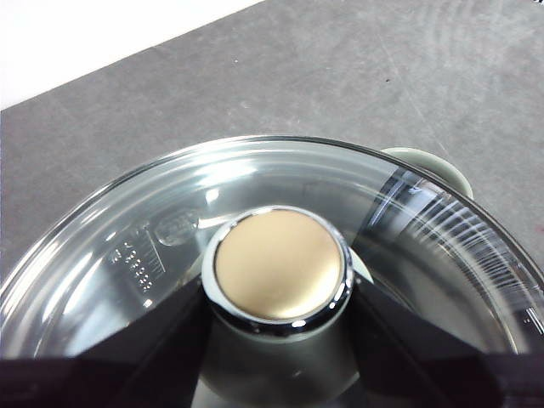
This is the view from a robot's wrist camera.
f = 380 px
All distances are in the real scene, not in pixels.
1. Can you estimate how far the spot at (341,222) is from the spot at (518,378)? Roughly is fine.
About 164 millimetres apart.
2. Depth of the spot at (69,71) minus depth of the spot at (189,285)? Roughly is fine.
It's 385 millimetres deeper.
3. What distance is there between the spot at (255,119) and the spot at (65,141)? Roughly is fine.
Approximately 212 millimetres.
